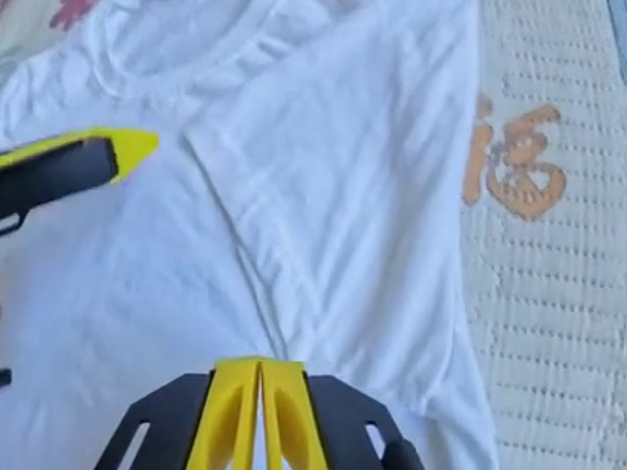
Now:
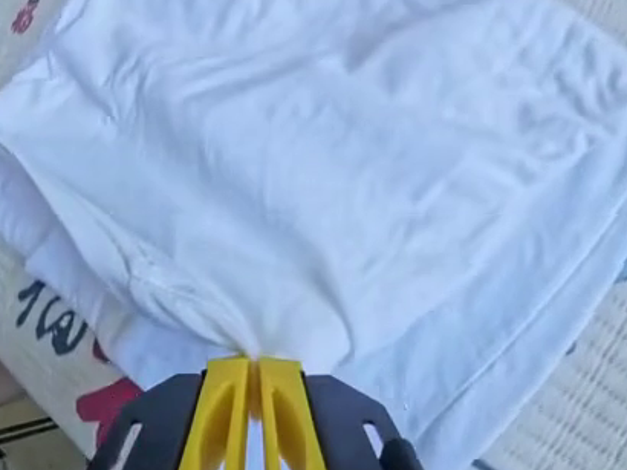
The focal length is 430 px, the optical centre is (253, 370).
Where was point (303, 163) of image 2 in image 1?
out of view
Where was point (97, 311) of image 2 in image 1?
out of view
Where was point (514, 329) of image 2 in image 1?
out of view
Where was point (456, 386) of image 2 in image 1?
out of view
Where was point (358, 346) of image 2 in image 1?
out of view
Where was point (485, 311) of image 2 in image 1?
out of view
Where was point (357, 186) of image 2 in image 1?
out of view
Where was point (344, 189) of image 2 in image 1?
out of view
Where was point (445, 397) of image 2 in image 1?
out of view
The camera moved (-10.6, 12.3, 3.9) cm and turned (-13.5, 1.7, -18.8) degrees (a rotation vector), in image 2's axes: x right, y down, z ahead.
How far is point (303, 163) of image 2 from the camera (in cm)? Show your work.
Same point in image 1: out of view, so can't triangulate
Depth ≈ 21.1 cm
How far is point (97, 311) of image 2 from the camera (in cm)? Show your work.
Same point in image 1: out of view, so can't triangulate
Depth ≈ 28.2 cm
